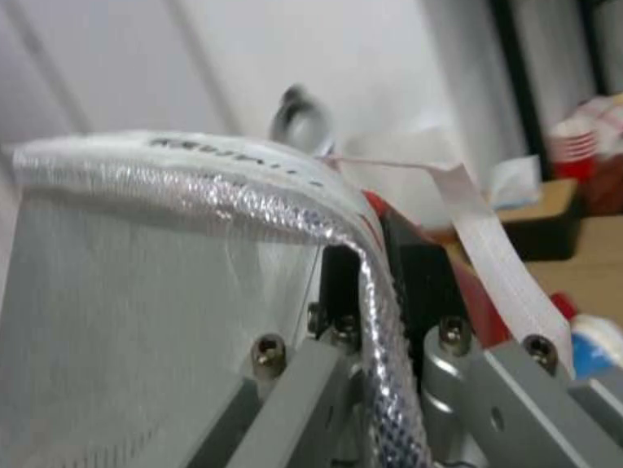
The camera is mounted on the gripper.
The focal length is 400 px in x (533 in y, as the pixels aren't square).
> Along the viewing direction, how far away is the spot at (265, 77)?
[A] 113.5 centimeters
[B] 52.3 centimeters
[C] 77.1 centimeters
[A]
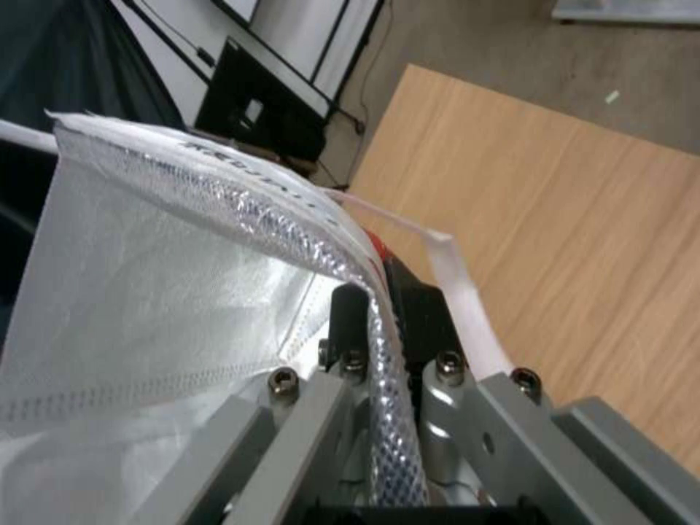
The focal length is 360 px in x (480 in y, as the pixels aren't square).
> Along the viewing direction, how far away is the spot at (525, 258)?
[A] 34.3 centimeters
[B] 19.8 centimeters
[A]
